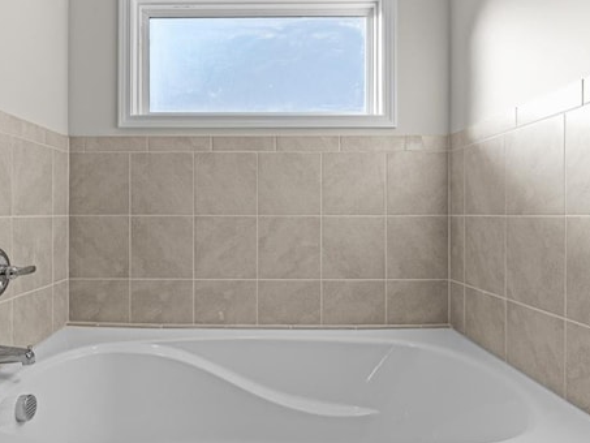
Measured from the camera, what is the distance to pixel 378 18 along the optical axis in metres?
2.20

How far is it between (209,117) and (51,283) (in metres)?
0.90

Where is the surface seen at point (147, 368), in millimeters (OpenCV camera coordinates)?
(-539, 535, 1872)

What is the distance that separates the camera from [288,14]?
2231mm

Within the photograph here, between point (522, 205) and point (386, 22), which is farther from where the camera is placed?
point (386, 22)

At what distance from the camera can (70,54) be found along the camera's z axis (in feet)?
6.83

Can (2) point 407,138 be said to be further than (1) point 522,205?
Yes

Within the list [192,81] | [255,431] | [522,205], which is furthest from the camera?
[192,81]

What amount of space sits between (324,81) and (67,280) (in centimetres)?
138

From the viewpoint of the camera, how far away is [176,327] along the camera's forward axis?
2.12 meters

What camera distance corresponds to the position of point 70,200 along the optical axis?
209 cm

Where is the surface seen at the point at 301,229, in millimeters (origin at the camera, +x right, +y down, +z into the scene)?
(24, 34, 2134)

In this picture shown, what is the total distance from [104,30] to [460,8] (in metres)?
1.43

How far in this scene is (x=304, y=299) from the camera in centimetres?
215

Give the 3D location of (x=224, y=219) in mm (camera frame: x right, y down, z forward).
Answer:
(-290, -8, 2115)

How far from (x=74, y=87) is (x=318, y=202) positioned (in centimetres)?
111

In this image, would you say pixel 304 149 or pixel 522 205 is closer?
pixel 522 205

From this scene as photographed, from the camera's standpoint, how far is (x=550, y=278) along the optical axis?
1428mm

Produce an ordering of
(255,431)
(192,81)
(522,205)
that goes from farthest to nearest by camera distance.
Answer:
1. (192,81)
2. (255,431)
3. (522,205)

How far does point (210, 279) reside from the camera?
83.6 inches

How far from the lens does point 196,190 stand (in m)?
2.11

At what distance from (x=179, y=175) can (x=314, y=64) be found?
0.76 m

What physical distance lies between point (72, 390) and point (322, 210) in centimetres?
114
